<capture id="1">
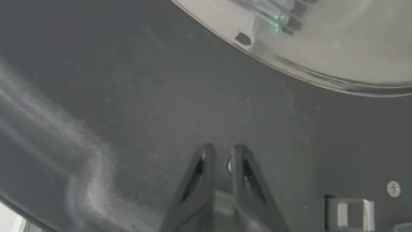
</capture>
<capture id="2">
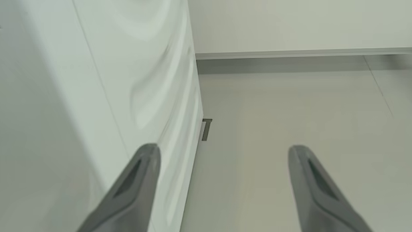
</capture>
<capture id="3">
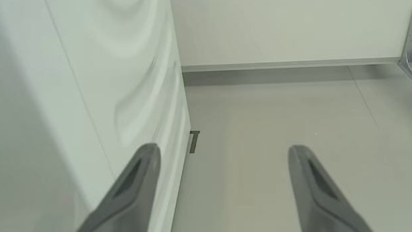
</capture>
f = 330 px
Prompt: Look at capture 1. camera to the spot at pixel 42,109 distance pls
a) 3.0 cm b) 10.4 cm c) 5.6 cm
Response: b

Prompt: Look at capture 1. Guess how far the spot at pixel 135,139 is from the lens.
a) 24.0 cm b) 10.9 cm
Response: b

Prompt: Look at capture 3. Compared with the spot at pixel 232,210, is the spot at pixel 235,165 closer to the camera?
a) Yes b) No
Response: b

